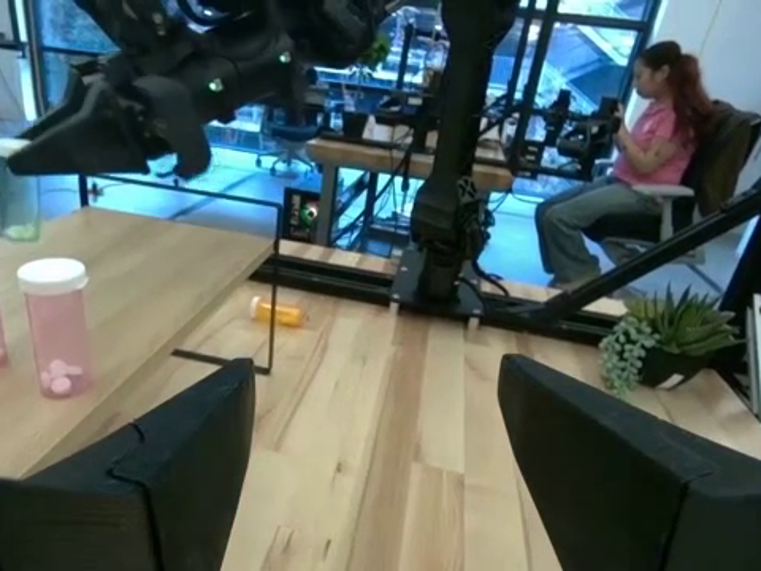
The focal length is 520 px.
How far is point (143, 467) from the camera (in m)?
0.061
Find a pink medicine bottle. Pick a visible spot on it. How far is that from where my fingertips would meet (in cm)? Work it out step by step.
Where the fingertips would meet: pixel (378, 380), depth ~ 11.0 cm
Pink medicine bottle: pixel (51, 276), depth ~ 22.3 cm
Ahead = object depth - fingertip depth = 22.3 - 11.0 = 11.3 cm
Right of the fingertips ~ -13.2 cm
Down from the fingertips ~ -2.5 cm
Straight-line distance = sqrt(ahead**2 + right**2 + down**2) = sqrt(11.3**2 + (-13.2)**2 + (-2.5)**2) = 17.6 cm
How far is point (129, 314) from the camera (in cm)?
31.7
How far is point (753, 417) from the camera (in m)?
0.558
